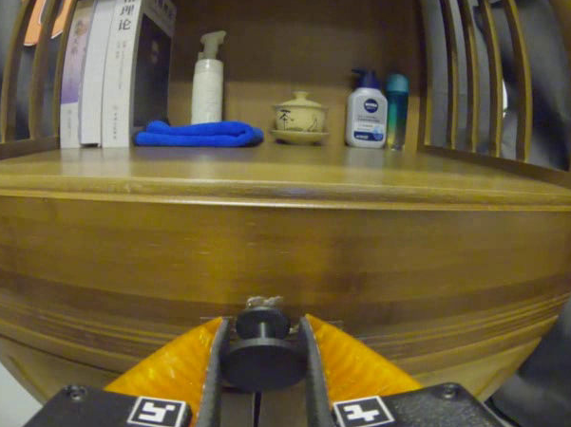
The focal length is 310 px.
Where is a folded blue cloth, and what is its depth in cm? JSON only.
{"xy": [198, 135], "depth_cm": 33.1}
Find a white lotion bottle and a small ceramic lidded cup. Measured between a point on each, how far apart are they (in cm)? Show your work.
White lotion bottle: pixel (365, 111), depth ≈ 42.1 cm
Small ceramic lidded cup: pixel (300, 116), depth ≈ 38.6 cm
Gap in the image plane ≈ 10.4 cm
Depth gap = 42.1 - 38.6 = 3.5 cm
Distance = sqrt(gap in the image plane^2 + depth gap^2) = sqrt(10.4^2 + 3.5^2) = 11.0 cm
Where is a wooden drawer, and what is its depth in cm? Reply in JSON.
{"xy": [260, 261], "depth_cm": 13.9}
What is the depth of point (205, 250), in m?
0.14
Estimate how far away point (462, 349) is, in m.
0.16
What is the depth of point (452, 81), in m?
0.35
